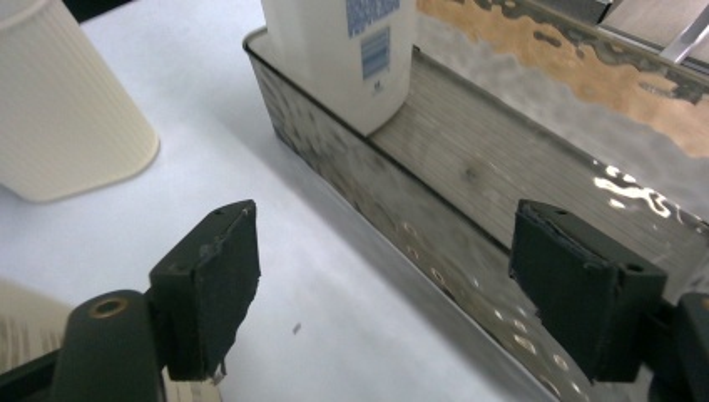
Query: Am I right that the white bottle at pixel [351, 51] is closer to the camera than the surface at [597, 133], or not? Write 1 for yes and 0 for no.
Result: 1
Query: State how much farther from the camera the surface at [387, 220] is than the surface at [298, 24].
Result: 2.7cm
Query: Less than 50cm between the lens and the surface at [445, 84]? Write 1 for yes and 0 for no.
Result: 1
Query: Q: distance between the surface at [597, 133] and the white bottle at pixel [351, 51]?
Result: 17.0cm
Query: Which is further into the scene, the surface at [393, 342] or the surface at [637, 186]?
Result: the surface at [637, 186]
